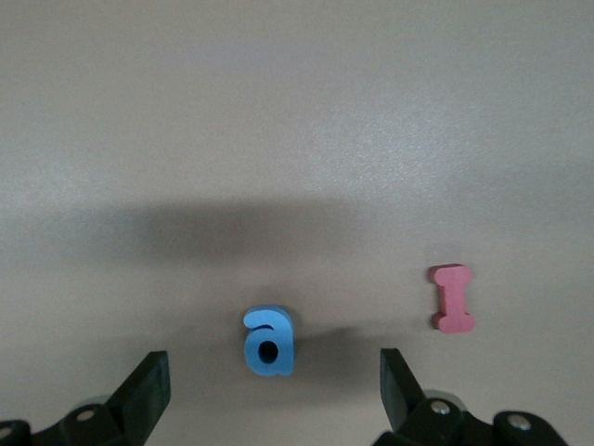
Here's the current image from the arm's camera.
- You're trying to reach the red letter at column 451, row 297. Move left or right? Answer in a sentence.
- From the hand's current position, the red letter at column 451, row 297 is to the right.
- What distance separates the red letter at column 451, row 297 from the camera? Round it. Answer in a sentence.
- The distance between the camera and the red letter at column 451, row 297 comes out to 7 in.
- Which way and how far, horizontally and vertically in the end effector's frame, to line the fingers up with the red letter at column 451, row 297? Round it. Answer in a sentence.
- To line the gripper up with the red letter at column 451, row 297 in its own frame, it should move 3 in to the right and 1 in up.
